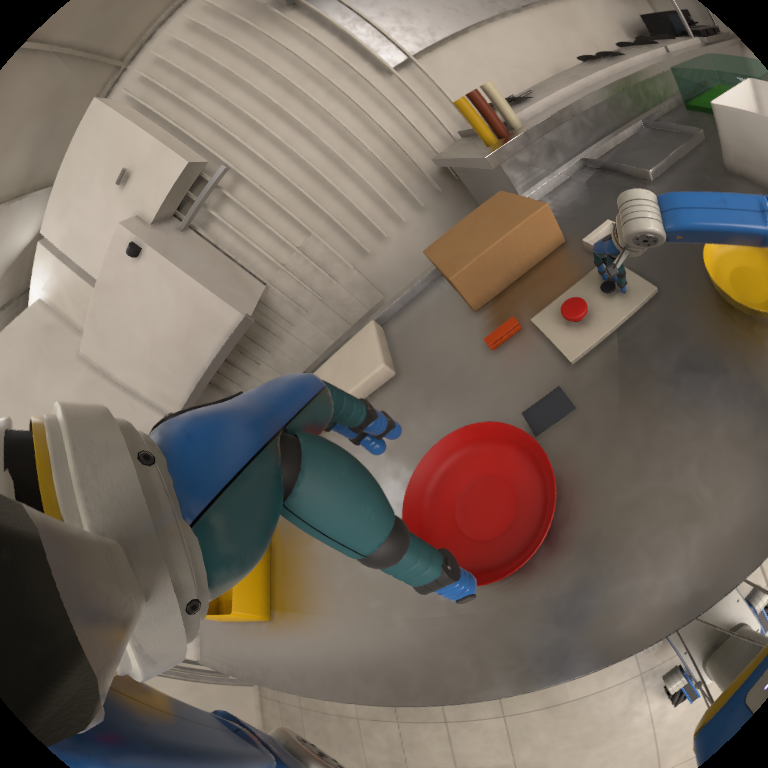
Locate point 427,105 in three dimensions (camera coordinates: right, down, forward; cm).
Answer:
(21.5, -137.8, 101.3)

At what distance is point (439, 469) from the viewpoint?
1.824 ft

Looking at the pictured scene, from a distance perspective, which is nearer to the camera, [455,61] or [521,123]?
[521,123]

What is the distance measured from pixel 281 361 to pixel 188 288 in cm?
90.8

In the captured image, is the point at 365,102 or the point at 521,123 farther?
the point at 365,102

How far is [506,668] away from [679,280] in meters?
0.77

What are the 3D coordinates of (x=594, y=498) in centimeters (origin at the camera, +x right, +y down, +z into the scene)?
(31.9, 17.3, 35.2)

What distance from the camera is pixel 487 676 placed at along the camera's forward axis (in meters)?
0.28

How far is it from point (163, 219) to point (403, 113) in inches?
51.18

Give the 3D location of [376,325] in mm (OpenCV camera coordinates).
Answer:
(-26, -199, 1006)

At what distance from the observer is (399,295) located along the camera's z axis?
3.364ft

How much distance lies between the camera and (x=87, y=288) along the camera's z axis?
40.08 inches

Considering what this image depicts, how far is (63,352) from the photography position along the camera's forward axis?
100.0cm

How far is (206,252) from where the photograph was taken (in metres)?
1.22

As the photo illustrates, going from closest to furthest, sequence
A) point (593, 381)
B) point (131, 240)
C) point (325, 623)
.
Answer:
point (593, 381), point (325, 623), point (131, 240)

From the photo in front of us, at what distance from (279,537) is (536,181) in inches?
59.34

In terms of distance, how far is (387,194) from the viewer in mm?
1406

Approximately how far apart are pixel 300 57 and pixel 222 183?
0.79 meters

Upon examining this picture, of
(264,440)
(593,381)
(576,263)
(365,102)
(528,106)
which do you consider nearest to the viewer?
(264,440)

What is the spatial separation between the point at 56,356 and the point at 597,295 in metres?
2.35

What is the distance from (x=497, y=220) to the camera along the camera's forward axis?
2.238 feet

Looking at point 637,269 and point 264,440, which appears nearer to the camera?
point 264,440

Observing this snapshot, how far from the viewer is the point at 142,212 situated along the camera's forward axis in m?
0.90
